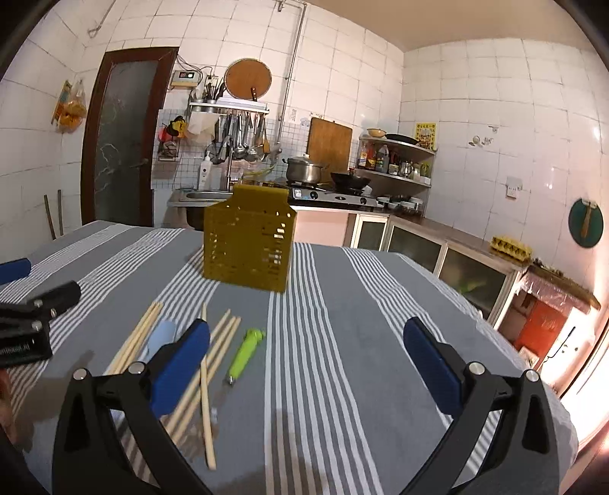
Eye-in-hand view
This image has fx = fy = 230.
The estimated depth of the surface at (x=198, y=226) from the camera is 1.23 m.
The image puts the surface at (x=369, y=90) at a depth of 1.89 m.
The surface at (x=320, y=283) lies at roughly 0.44 m from the camera.
The distance of the surface at (x=378, y=112) from the surface at (x=369, y=372) is about 2.46 m.
